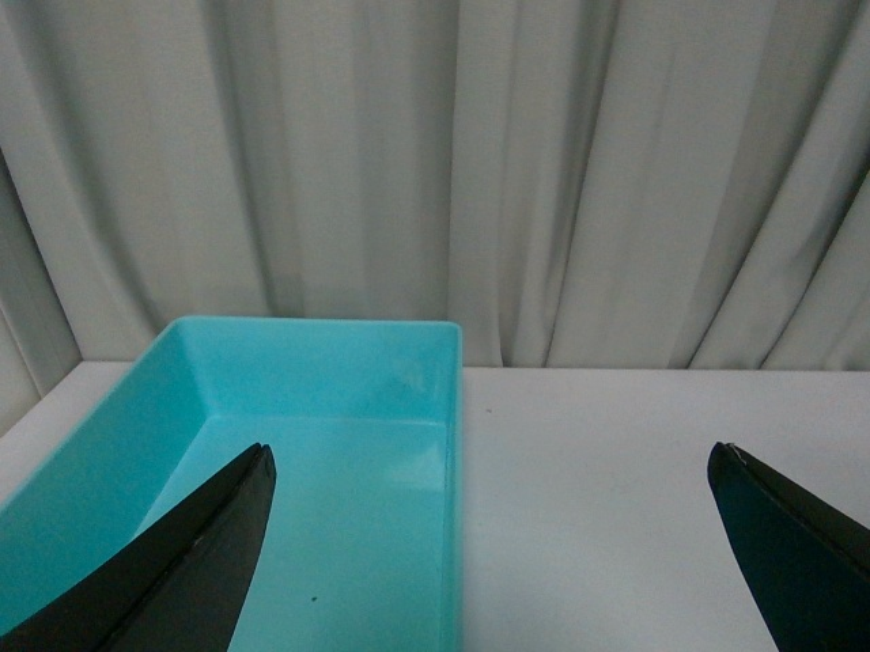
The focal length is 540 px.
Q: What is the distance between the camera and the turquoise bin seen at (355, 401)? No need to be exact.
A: 0.48 meters
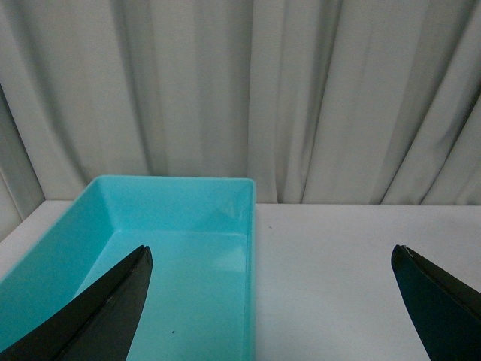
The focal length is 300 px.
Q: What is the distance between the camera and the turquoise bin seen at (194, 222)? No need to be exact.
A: 0.48 meters
